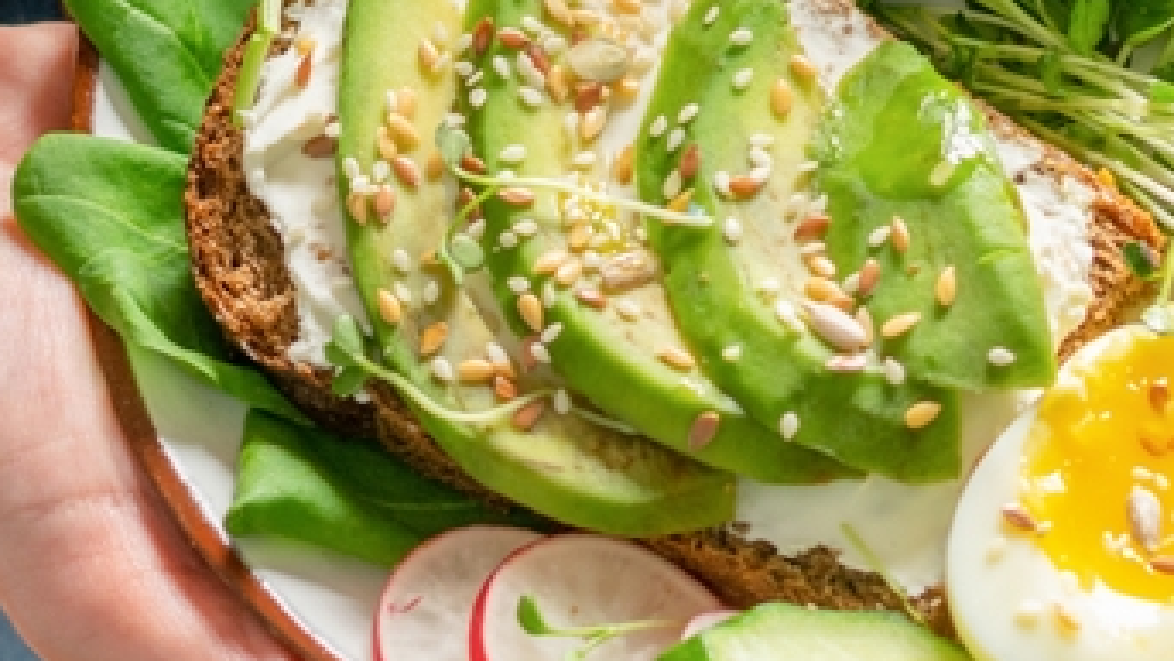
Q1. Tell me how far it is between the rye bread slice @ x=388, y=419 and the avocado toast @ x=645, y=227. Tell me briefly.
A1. Just about 43 mm.

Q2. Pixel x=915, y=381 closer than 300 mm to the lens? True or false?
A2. False

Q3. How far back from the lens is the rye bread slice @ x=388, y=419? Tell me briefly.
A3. About 411 mm from the camera.

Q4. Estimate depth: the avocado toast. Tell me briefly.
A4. Its depth is about 410 mm.

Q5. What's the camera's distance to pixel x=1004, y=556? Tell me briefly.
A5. Roughly 400 mm.

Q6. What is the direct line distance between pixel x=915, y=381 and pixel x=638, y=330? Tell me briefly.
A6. Around 37 mm, point to point.

